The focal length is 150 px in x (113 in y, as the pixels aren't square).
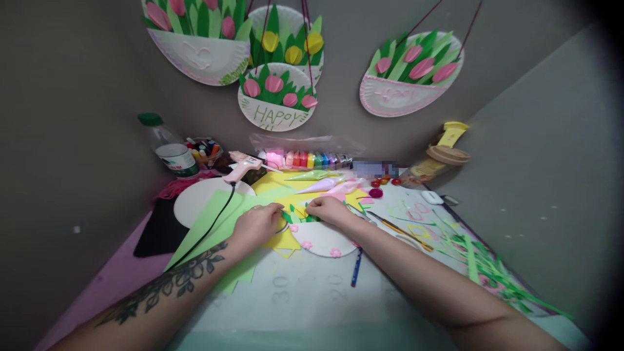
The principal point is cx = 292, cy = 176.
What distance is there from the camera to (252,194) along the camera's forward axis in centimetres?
39.1

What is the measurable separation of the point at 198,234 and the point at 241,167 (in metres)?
0.203

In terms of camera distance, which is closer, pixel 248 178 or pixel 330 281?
pixel 330 281

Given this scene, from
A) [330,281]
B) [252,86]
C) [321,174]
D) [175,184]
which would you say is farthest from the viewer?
[321,174]

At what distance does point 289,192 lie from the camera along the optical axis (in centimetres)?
42.2

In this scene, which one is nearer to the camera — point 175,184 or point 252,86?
point 252,86

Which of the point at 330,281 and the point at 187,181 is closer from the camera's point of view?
the point at 330,281

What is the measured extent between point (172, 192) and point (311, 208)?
0.324 meters

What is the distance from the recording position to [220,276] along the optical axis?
23.5cm

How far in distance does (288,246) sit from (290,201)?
0.129 metres

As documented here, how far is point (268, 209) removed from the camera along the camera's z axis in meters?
0.297

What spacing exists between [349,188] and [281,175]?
8.13 inches

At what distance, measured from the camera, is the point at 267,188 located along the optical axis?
16.85 inches

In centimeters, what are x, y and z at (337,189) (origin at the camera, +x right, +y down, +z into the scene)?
(12.7, 5.0, 43.0)

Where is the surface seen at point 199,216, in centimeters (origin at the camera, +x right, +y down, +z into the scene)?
(-20.1, 11.8, 33.3)

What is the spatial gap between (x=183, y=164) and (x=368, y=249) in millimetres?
455

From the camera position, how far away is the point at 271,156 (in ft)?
1.550

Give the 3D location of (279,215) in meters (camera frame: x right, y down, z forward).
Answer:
(-0.030, 0.120, 0.348)

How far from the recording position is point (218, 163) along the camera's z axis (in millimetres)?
426

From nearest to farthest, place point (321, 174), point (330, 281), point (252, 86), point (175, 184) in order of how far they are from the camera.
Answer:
point (330, 281)
point (252, 86)
point (175, 184)
point (321, 174)

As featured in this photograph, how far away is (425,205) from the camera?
0.451 meters

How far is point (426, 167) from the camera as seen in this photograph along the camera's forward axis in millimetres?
437

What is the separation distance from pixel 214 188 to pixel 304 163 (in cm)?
27.6
